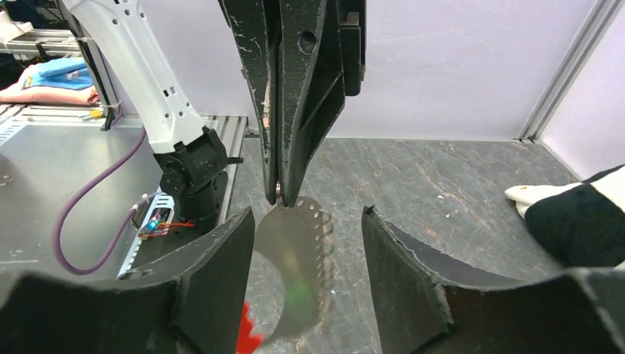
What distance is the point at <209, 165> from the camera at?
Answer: 44 centimeters
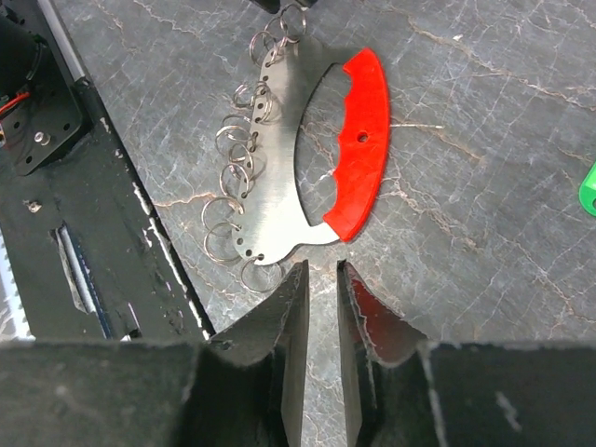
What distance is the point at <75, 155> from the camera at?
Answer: 31 centimeters
